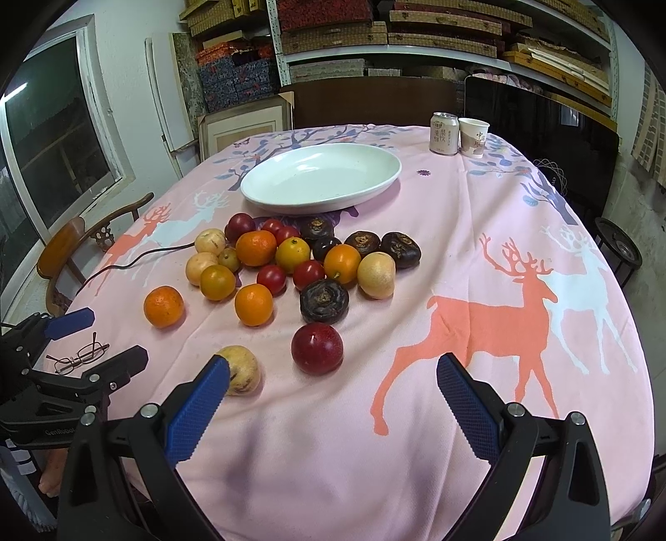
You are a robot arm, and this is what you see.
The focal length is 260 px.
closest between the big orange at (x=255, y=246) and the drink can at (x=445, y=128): The big orange
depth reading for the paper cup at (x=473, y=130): 16 in
